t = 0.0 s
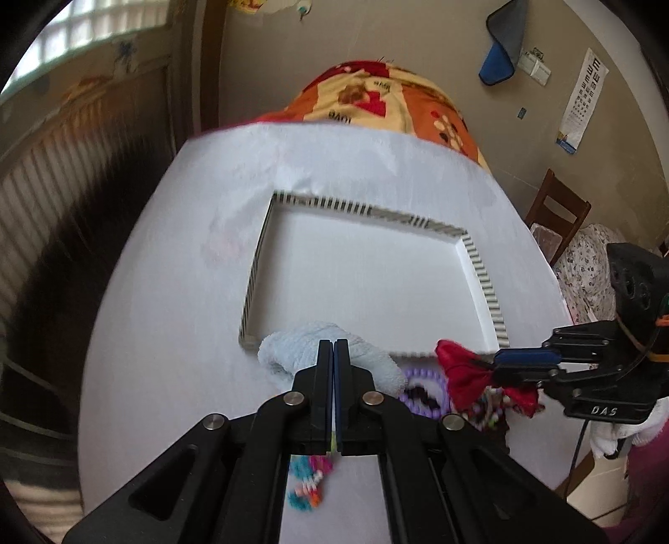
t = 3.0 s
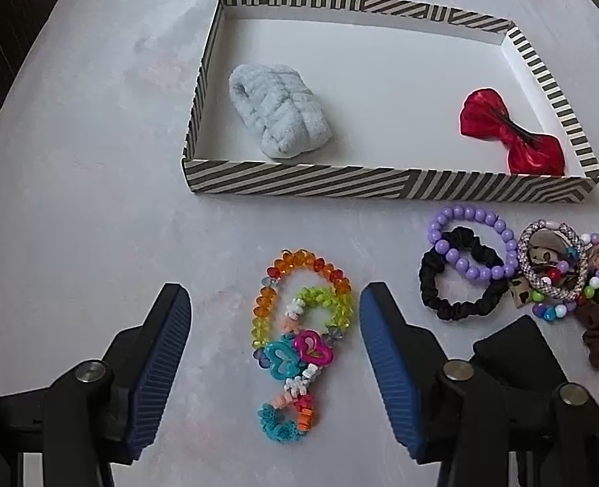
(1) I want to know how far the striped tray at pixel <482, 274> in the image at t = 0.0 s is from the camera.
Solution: 35.8 cm
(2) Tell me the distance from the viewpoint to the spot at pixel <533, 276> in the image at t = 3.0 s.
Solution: 24.7 cm
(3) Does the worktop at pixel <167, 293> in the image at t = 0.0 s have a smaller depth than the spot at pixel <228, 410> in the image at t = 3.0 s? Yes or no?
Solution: no
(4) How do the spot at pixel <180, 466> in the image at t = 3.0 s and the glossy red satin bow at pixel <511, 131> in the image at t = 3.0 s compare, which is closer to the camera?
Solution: the spot at pixel <180, 466> in the image at t = 3.0 s
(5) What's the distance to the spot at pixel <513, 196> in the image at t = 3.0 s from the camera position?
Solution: 28.4 cm
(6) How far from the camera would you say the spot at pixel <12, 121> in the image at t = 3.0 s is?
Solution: 29.2 cm
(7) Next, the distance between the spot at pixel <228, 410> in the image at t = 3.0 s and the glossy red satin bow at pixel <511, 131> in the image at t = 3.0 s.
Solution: 30.5 cm
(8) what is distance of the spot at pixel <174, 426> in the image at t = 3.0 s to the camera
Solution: 20.7 cm
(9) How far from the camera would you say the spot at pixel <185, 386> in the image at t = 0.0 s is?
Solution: 21.1 cm
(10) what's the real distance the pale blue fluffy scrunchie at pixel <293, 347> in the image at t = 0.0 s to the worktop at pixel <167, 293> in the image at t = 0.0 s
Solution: 21.9 cm
